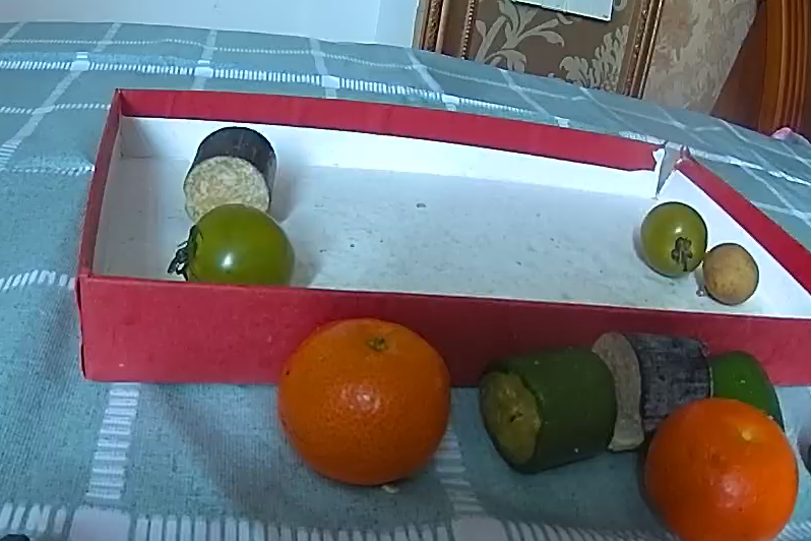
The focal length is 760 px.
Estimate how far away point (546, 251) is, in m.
0.325
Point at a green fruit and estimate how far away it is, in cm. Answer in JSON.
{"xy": [238, 245], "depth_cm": 22.6}
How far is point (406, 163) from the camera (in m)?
0.374
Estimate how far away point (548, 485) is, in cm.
19.8
